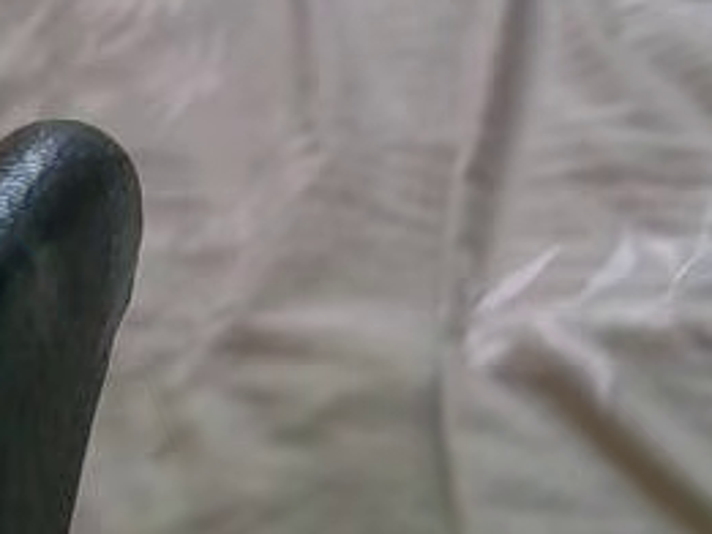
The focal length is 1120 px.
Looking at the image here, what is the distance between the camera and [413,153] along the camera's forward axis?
0.534 metres

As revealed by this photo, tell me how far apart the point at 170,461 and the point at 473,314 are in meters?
0.138

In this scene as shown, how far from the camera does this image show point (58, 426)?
0.284 ft

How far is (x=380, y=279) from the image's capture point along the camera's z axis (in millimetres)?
490

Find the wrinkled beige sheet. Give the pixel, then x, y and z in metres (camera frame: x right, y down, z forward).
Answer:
(626, 36), at (0.139, -0.120, 0.553)

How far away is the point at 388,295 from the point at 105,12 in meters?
0.298

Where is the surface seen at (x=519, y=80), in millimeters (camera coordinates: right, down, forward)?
(83, -96, 550)

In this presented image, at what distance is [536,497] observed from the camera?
1.351 feet

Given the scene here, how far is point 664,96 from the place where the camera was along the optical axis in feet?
1.710

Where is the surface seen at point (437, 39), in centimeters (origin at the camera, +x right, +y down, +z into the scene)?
(4.3, -12.4, 58.1)

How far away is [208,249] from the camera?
20.71 inches

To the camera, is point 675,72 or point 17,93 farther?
point 17,93

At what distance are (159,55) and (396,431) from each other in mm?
292

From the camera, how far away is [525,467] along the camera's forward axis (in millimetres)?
419

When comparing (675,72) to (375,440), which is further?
(675,72)

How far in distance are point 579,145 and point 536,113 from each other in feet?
0.106

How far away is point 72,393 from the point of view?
91 millimetres

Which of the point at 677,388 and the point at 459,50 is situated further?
the point at 459,50
